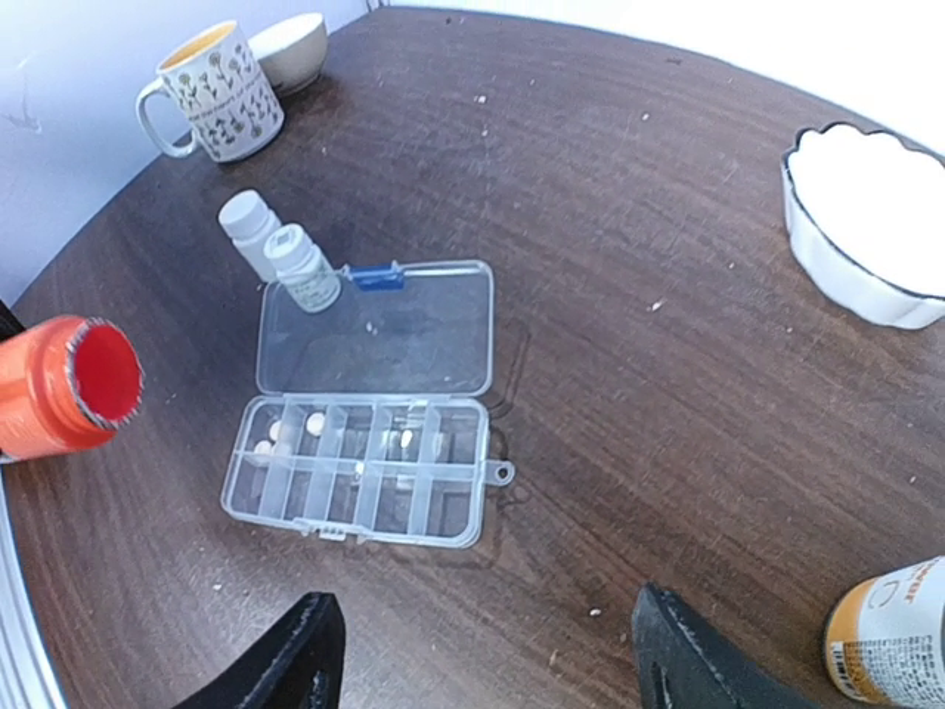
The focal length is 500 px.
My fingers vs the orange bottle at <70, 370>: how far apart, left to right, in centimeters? left: 14.3 centimetres
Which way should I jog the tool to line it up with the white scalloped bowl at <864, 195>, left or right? right
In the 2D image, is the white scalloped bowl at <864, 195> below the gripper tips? no
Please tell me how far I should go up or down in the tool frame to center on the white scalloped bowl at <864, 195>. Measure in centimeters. up: 8.0 centimetres
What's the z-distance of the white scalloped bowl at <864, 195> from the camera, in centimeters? 24.0 centimetres
